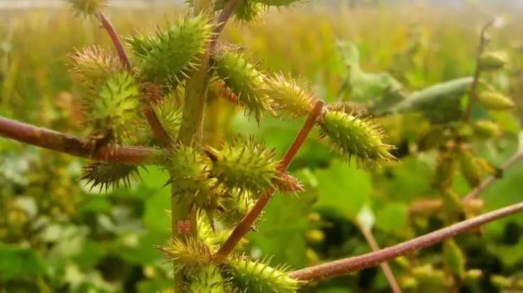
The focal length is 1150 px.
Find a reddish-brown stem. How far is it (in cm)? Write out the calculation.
Location: (268, 192)
Opposite edges: (220, 261), (323, 102)
Size in the image = sqrt((323 - 220)**2 + (261 - 102)**2) = 189 px
Actual size ~ 6.0 cm
Distance from the camera = focal length * actual size / size in the image = 1150 * 6.0 / 189 = 36.5 cm
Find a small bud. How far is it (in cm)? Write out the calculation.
Location: (454, 258)
Opposite edges: (448, 240), (460, 277)
Size in the image = sqrt((460 - 448)**2 + (277 - 240)**2) = 39 px
Actual size ~ 1.9 cm
Distance from the camera = focal length * actual size / size in the image = 1150 * 1.9 / 39 = 56.0 cm
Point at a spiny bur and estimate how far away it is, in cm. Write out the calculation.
Location: (171, 50)
Opposite edges: (138, 71), (212, 26)
Size in the image = sqrt((212 - 138)**2 + (71 - 26)**2) = 87 px
Actual size ~ 2.7 cm
Distance from the camera = focal length * actual size / size in the image = 1150 * 2.7 / 87 = 35.7 cm
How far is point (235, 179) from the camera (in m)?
0.346
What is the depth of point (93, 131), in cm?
33.2
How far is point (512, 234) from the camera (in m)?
0.753
